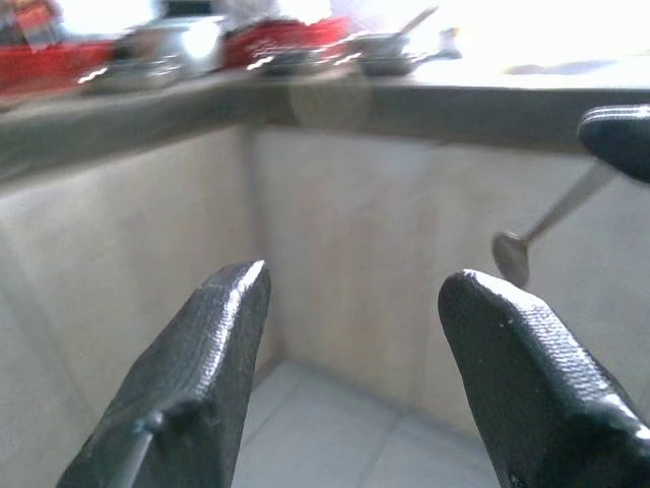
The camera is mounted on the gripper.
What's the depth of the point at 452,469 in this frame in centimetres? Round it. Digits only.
87
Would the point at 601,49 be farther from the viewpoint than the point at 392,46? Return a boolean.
True
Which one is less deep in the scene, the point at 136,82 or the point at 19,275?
point at 19,275
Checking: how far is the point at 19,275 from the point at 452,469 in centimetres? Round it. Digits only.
87
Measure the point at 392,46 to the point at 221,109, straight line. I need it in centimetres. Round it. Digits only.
34
